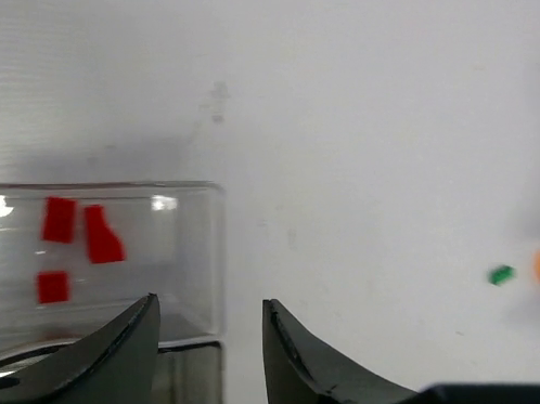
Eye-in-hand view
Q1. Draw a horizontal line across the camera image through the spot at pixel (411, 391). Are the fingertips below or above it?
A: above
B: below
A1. A

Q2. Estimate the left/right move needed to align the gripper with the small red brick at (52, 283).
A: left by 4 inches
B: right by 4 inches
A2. A

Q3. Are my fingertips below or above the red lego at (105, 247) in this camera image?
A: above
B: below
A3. B

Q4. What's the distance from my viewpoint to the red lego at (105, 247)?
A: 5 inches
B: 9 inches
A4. B

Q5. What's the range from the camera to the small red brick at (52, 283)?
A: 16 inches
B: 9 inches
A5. B

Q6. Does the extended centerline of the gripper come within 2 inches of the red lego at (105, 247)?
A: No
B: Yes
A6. A

